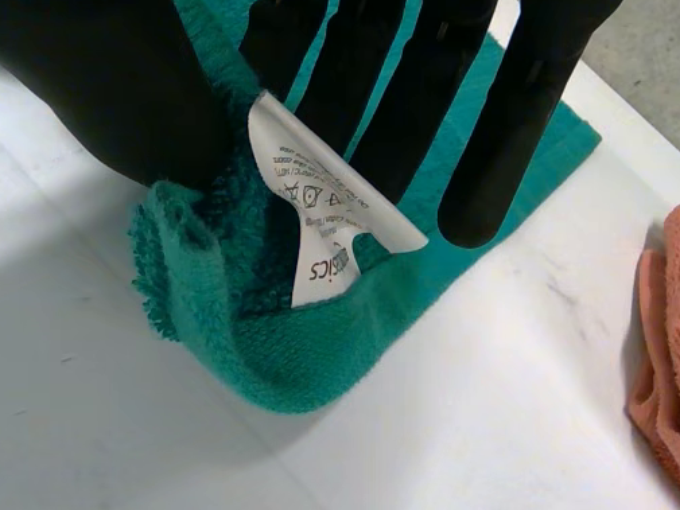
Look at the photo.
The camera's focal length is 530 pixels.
(1) The spot at pixel (515, 263) vs the spot at pixel (494, 175), which is nearer the lens?
Solution: The spot at pixel (494, 175), I think.
(2) Identify whichever of the spot at pixel (572, 81) and the spot at pixel (593, 66) lies farther from the camera.
Solution: My answer is the spot at pixel (593, 66).
(3) Depth to the spot at pixel (585, 84), please.
Solution: Close to 0.485 meters.
(4) What is the depth value of the spot at pixel (440, 468)?
Solution: Roughly 0.153 meters from the viewpoint.
